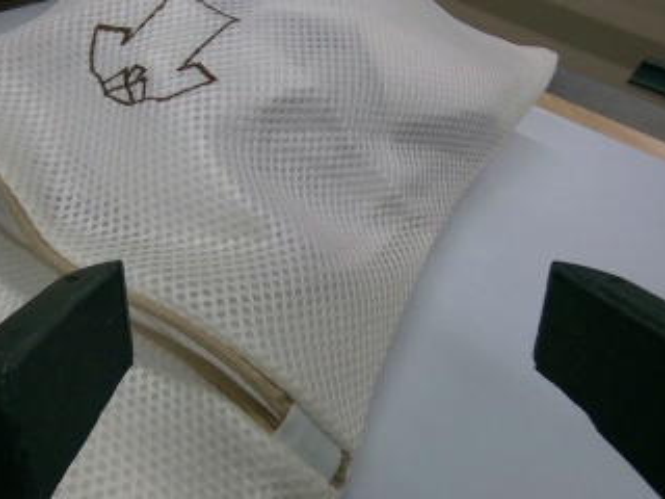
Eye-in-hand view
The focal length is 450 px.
Is the point at (659,387) or is the point at (476,267) the farther one from the camera? The point at (476,267)
What's the camera depth reading for the point at (262,342), in millimeters? Roughly is fine. 137 mm
Give me the direct distance from the point at (514,429) to the point at (188,55). Give it in millimeters. Roughly is fine. 197 mm
Can you estimate how far the point at (659,387) is from the point at (655,475), in millimeters? Roughly is fine. 14 mm
Check the photo: how much farther is the point at (514,429) than the point at (655,475), in millimeters? Roughly is fine. 107 mm
Looking at this photo, what's the depth of the point at (616,184), in millimeters? Roughly is fine. 325 mm
In this picture, how far from the camera is the point at (188,55), in millimeters? Roughly is fine. 178 mm
